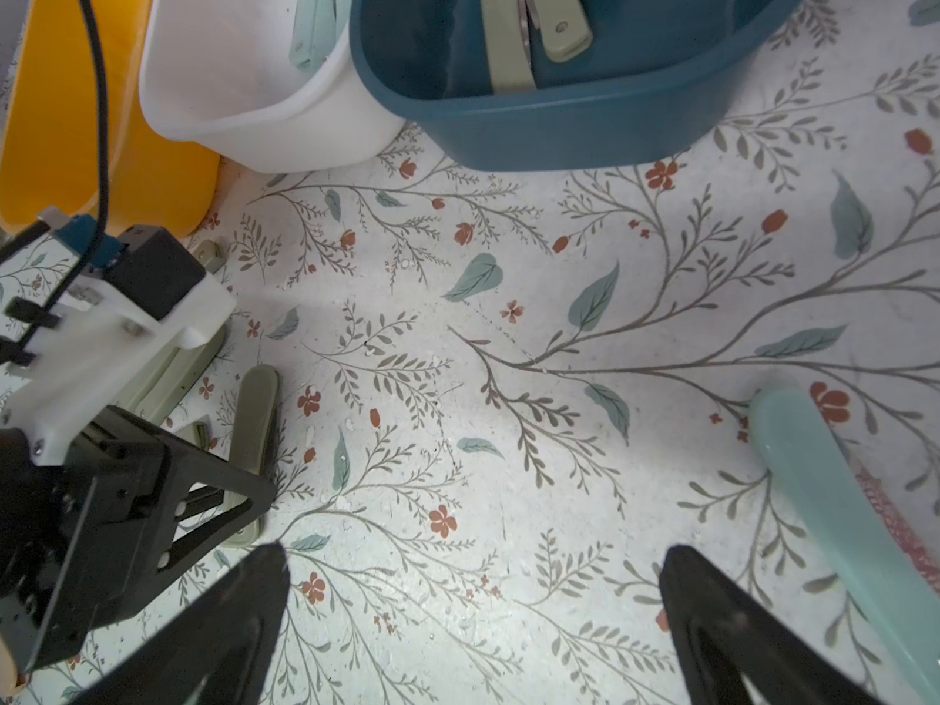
### Where does the yellow box @ (x=164, y=174) sit, left or right, with respect to the gripper? Use a full sentence.
Horizontally, the yellow box @ (x=164, y=174) is offset from the gripper to the left.

### find the forward offset of the yellow box @ (x=164, y=174) from the fingertips along the gripper's axis
Answer in meters. Use a full sentence.
In the pointing direction, the distance still to close between the jaws and the yellow box @ (x=164, y=174) is 0.211 m.

### What's the image-vertical offset of the yellow box @ (x=164, y=174) from the gripper's line in the wrist camera? Answer in meters. Use a full sentence.
The TCP, moving up or down in the tool frame to center on the yellow box @ (x=164, y=174), needs to go 0.066 m up.

